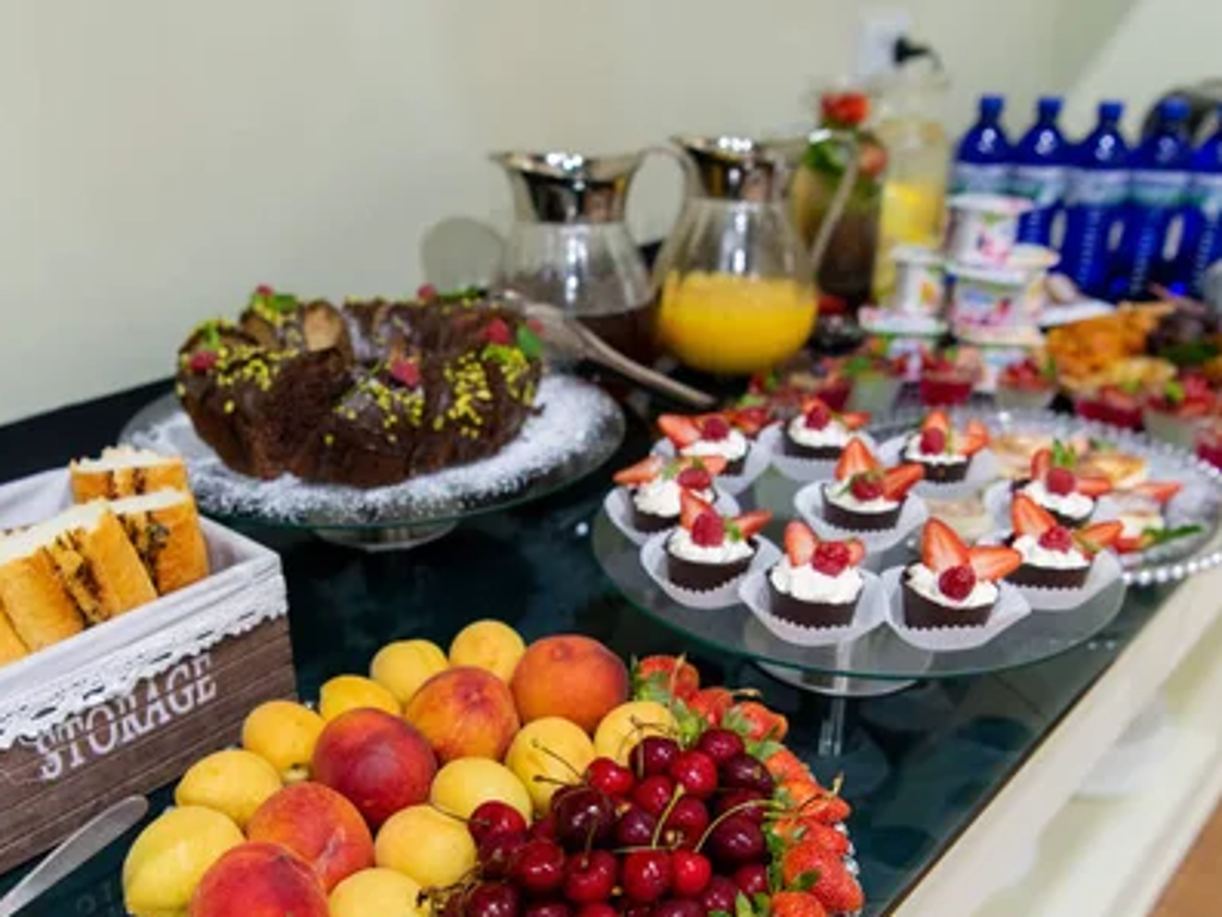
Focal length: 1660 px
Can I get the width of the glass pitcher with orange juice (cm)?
12.6

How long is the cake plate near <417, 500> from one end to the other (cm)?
31.9

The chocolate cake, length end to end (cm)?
23.4

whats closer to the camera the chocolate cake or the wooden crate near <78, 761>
wooden crate

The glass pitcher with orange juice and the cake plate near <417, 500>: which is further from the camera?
glass pitcher with orange juice

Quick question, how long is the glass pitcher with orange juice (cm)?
19.5

